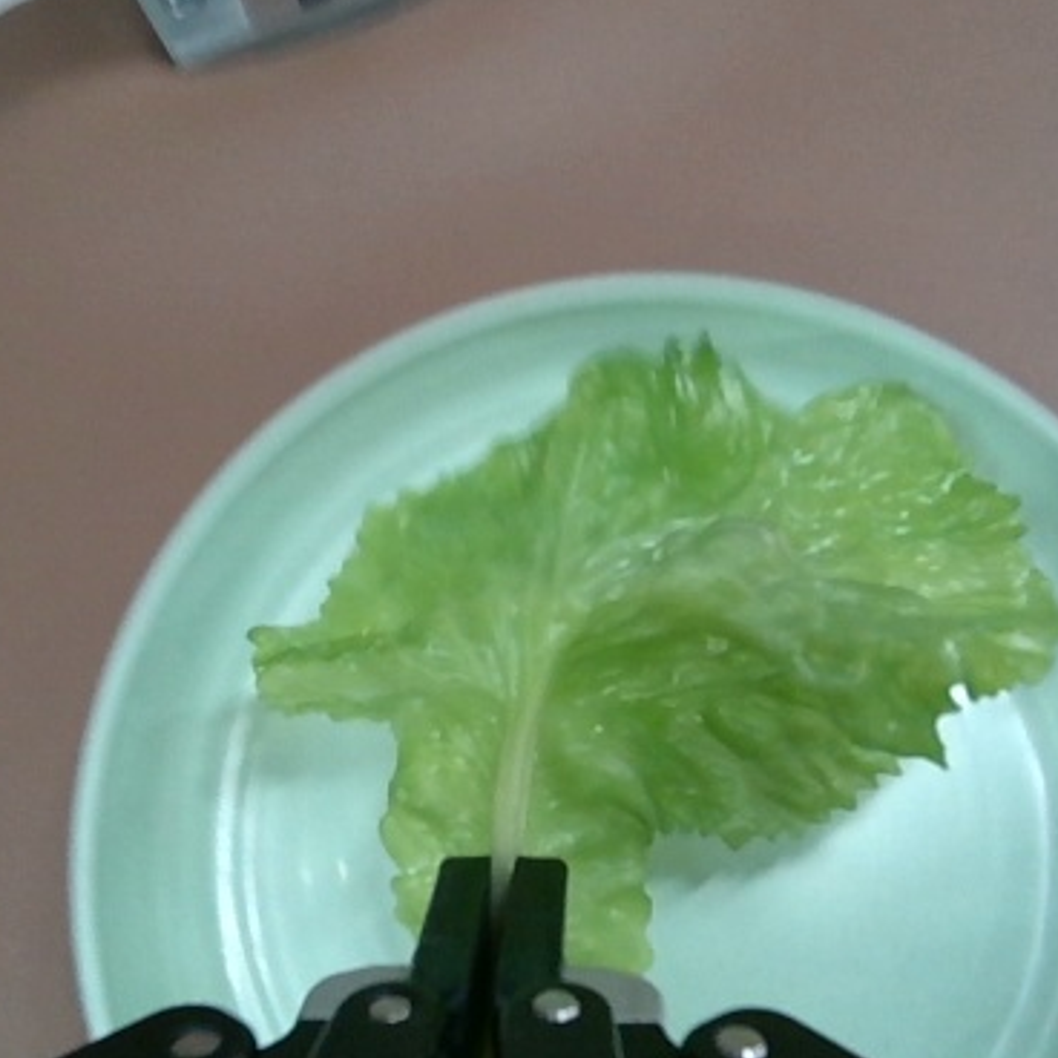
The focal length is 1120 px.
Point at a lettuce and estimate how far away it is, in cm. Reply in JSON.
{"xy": [697, 605], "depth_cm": 16.9}
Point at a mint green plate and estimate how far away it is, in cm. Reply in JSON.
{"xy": [1050, 924], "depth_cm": 19.3}
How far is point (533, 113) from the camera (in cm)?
27.5
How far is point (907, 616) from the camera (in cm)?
17.2
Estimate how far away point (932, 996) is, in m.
0.190
